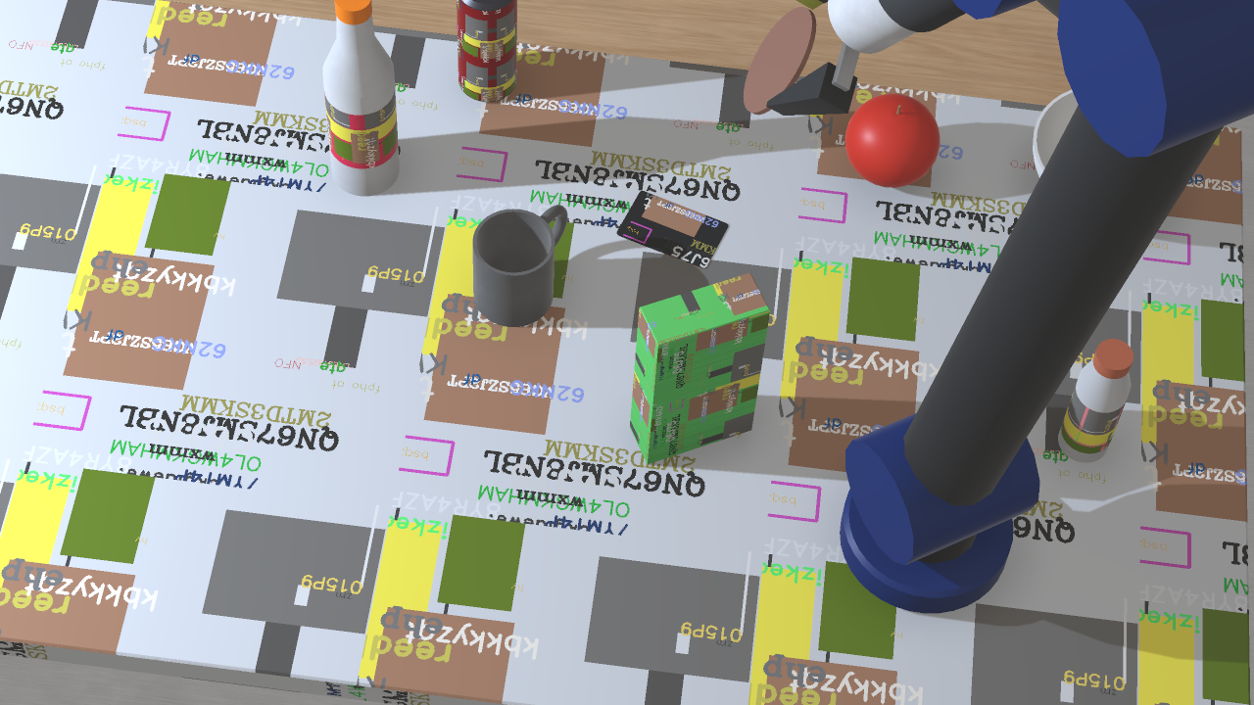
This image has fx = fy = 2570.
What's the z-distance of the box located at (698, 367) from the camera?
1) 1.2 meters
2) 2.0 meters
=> 2
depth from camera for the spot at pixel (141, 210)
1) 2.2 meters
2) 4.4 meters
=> 1
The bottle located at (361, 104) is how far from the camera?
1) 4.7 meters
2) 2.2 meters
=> 2
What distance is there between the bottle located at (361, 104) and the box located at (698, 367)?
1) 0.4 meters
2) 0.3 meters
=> 1
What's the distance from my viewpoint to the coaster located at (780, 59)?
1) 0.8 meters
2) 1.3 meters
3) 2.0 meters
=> 3
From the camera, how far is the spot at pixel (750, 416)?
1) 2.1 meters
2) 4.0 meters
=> 1
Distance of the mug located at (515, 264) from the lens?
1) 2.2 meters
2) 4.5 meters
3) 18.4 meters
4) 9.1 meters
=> 1
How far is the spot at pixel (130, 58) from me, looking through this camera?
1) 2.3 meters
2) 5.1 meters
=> 1
